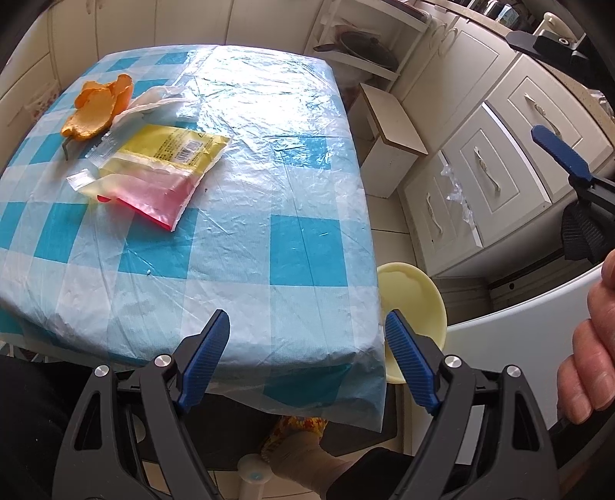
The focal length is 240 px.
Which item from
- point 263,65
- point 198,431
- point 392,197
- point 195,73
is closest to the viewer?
point 195,73

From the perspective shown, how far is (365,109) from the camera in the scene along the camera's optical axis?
796 millimetres

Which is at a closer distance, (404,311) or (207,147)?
(207,147)

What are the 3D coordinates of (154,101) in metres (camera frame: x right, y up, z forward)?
(-0.161, 0.158, 0.176)

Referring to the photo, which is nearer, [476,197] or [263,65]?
[263,65]

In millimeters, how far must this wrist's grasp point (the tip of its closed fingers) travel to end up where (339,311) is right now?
34

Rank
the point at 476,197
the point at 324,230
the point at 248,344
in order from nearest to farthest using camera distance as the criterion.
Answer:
the point at 248,344, the point at 324,230, the point at 476,197

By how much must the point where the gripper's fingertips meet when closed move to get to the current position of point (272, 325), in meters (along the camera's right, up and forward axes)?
(-0.020, -0.012, 0.009)

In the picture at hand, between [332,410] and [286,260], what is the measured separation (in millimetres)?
126

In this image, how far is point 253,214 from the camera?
0.569ft

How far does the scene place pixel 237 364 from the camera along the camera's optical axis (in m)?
0.124

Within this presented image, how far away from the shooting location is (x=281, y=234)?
172 millimetres

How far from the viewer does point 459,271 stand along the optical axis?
62.0 cm

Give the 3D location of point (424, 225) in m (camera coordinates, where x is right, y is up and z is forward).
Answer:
(0.368, 0.076, 0.666)

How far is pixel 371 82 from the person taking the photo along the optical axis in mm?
806

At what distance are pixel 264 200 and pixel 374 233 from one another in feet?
2.080

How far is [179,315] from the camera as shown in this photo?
5.00 inches

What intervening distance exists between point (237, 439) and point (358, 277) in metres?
0.506

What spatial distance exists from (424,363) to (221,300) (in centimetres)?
11.8

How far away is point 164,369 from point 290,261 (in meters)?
0.112

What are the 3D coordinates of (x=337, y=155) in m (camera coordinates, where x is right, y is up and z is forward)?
(0.032, 0.096, 0.228)

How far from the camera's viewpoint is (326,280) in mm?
163

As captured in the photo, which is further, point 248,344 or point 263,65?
point 263,65

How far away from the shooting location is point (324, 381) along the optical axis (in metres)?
0.146

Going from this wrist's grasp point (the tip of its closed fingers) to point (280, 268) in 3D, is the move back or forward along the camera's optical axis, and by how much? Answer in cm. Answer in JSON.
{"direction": "forward", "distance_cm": 2.9}

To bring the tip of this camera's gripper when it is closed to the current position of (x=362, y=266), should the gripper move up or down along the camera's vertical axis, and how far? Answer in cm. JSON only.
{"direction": "up", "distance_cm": 2.2}

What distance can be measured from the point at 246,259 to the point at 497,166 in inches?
23.09
